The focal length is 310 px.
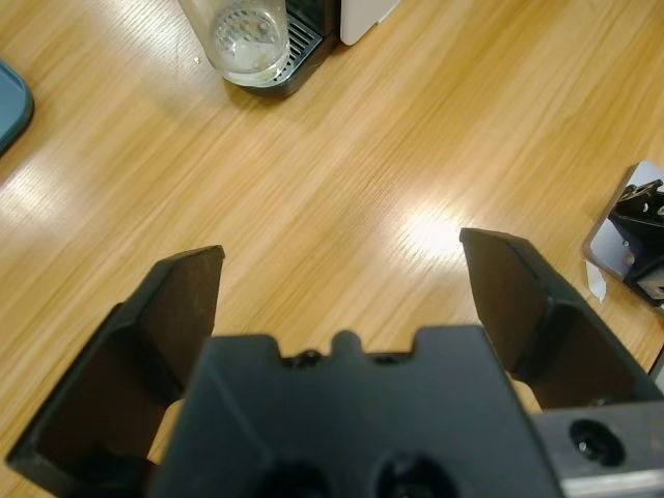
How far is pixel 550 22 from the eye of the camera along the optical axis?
294 millimetres

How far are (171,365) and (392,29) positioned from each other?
0.334 metres

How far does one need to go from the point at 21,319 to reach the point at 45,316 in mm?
20

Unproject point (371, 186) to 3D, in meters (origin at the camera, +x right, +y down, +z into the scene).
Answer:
(0.029, -0.072, 0.267)

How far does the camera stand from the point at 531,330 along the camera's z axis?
79 mm

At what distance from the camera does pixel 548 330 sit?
76 millimetres

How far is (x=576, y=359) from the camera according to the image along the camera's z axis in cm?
7.2

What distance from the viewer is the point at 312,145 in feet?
0.881

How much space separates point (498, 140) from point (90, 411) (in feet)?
1.062

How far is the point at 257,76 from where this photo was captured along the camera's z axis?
239 millimetres

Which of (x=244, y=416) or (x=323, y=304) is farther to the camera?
(x=323, y=304)

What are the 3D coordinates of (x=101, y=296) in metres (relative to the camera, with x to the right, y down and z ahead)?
(-0.191, 0.022, 0.246)

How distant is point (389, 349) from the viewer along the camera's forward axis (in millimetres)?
251

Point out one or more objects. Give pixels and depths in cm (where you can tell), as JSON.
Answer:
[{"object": "clear glass", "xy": [247, 35]}, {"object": "teal tray", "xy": [8, 104], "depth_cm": 25.6}, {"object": "drip tray", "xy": [298, 44], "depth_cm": 25.2}]

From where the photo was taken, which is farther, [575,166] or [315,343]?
[575,166]

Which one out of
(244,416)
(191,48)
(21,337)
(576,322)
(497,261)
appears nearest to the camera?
(244,416)

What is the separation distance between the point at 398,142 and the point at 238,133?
14.1 centimetres

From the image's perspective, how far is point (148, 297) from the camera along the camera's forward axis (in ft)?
0.258
